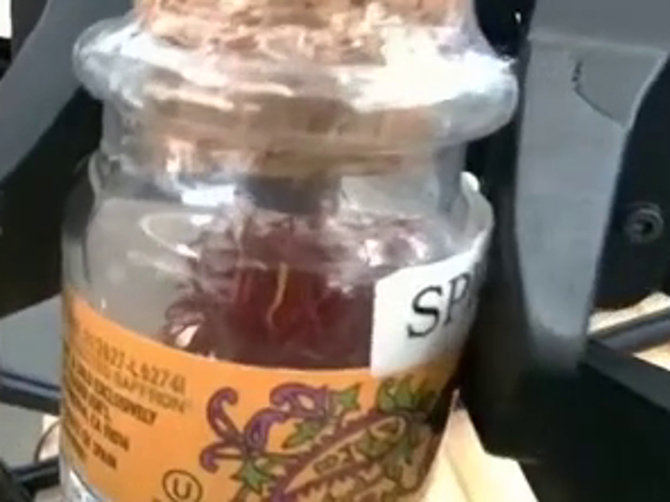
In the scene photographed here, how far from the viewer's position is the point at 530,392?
9.1 cm

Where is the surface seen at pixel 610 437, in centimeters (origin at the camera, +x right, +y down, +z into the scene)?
(3.0, 2.1, 9.0)

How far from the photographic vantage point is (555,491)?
0.331 feet

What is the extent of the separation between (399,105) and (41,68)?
50mm

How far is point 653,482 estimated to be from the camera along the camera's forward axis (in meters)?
0.084

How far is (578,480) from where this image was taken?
9.6 cm

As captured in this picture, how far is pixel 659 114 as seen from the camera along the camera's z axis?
0.380ft

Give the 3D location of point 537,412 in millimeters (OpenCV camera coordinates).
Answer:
(23, 19, 93)

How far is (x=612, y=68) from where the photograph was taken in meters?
0.103

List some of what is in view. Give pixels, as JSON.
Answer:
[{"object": "small glass jar", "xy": [263, 281]}]

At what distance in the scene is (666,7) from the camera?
106 millimetres

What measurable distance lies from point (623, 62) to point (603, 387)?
1.67 inches

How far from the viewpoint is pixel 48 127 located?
0.085m
